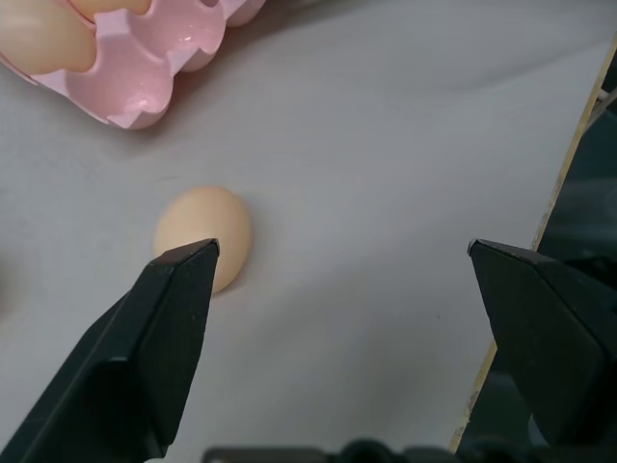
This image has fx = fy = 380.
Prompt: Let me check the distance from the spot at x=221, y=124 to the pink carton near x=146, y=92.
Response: Approx. 41 millimeters.

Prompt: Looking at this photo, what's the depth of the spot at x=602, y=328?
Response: Approx. 61 millimeters.

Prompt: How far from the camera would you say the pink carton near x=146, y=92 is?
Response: Approx. 197 millimeters.

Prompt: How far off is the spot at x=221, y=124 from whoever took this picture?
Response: Approx. 208 millimeters.

